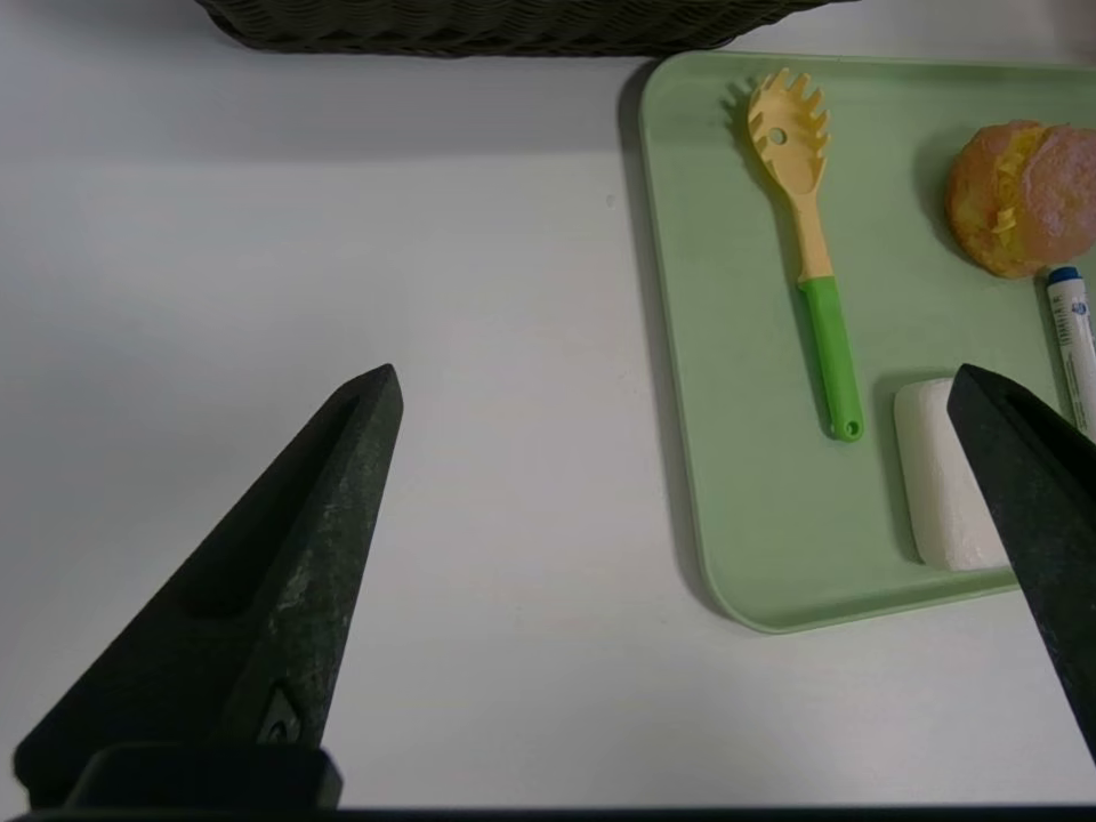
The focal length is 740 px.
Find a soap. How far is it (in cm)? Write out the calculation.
Pixel: (958, 540)
Opposite edges: (909, 384), (967, 569)
Span in pixels = sqrt((967 - 909)^2 + (569 - 384)^2) = 194 px
True span ≈ 8.6 cm
Depth = focal length * true span / span in pixels = 740 * 8.6 / 194 = 32.8 cm
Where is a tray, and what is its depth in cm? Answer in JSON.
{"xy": [811, 563], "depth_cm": 33.1}
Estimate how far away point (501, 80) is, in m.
0.339
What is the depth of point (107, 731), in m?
0.062
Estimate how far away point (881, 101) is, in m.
0.384
